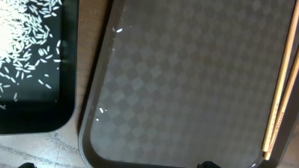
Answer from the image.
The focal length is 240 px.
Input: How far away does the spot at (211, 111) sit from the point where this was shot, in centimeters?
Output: approx. 32.1 cm
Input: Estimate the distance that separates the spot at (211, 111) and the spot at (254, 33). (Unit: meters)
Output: approx. 0.111 m
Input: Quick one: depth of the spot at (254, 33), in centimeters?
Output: approx. 32.3 cm
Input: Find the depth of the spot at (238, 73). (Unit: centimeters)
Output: approx. 32.6 cm
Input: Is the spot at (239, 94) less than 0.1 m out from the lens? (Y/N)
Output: N
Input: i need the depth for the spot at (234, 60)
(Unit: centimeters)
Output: approx. 31.9 cm
